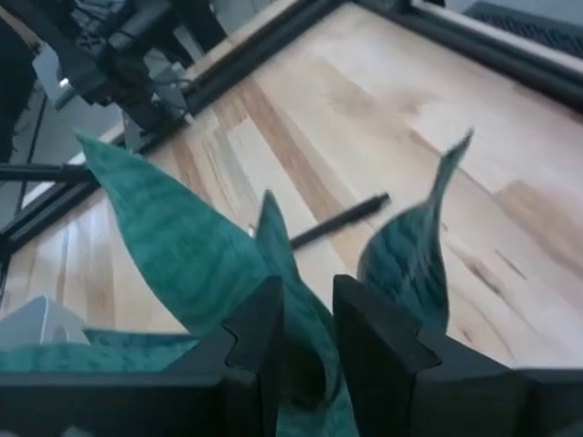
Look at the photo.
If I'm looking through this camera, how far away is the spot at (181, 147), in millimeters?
Approx. 612 millimeters
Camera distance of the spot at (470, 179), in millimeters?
Approx. 346 millimeters
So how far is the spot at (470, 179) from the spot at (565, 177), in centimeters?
Approx. 6.6 centimeters
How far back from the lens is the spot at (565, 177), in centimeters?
Approx. 30.9 centimeters
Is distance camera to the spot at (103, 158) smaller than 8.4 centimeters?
No
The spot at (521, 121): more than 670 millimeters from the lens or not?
No
